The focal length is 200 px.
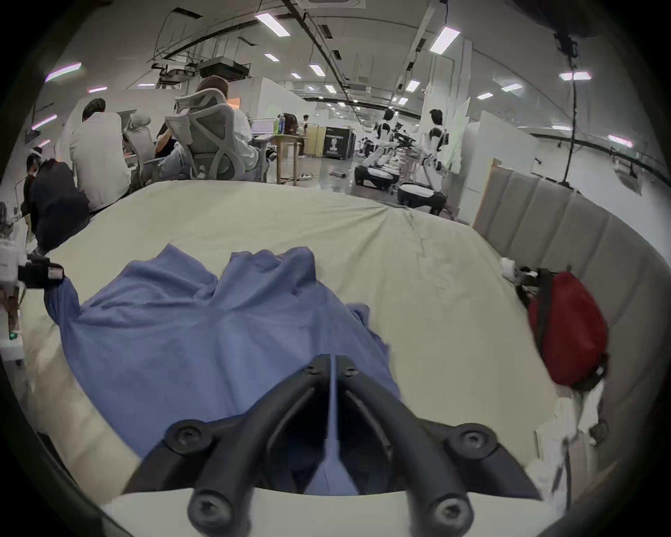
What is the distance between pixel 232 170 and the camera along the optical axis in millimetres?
1082

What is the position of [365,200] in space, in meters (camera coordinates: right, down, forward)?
(0.130, -0.302, 0.847)

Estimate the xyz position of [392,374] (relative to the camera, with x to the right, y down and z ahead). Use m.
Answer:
(0.071, 0.133, 0.222)

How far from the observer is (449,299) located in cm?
35.9

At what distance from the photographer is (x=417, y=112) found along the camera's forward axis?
5045mm

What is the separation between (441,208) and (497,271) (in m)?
2.38

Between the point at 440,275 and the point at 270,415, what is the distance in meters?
0.46

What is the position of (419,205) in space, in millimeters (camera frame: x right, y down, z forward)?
(1165, -889, 2535)

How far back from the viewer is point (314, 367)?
9.1cm

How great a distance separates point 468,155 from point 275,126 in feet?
8.79

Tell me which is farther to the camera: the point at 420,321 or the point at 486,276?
the point at 486,276

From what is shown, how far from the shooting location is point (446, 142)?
6.847ft

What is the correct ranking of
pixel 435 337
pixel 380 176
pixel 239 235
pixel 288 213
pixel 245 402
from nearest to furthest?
pixel 245 402, pixel 435 337, pixel 239 235, pixel 288 213, pixel 380 176

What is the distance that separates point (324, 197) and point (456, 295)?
0.63 m

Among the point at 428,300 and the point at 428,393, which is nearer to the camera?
the point at 428,393

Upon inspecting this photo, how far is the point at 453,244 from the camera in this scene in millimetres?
600

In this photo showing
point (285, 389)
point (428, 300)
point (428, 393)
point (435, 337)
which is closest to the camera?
point (285, 389)

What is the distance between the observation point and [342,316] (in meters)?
0.26

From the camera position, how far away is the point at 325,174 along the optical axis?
160.43 inches

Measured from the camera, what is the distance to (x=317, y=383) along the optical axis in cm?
8.0

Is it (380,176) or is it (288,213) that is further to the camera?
(380,176)

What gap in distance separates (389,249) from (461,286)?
0.656 feet

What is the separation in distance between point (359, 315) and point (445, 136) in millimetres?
2893
